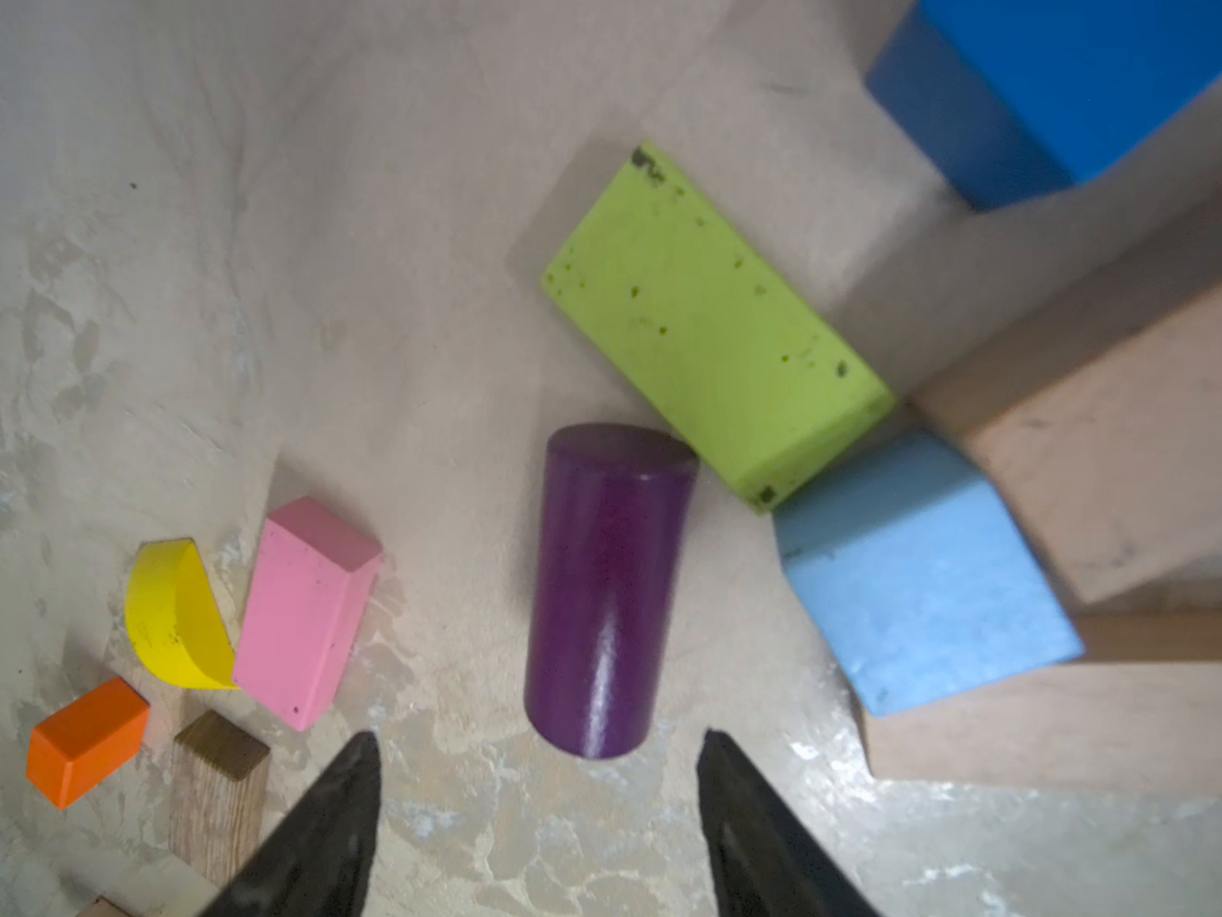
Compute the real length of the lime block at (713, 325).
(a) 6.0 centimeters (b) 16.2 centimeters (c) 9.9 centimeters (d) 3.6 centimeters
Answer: (a) 6.0 centimeters
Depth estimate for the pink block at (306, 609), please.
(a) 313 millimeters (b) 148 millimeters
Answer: (b) 148 millimeters
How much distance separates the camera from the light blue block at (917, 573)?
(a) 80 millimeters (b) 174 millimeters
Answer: (a) 80 millimeters
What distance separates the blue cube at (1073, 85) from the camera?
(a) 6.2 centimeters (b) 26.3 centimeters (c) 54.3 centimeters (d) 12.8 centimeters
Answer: (a) 6.2 centimeters
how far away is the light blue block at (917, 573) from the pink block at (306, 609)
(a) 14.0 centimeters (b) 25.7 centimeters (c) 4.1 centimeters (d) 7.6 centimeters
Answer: (a) 14.0 centimeters
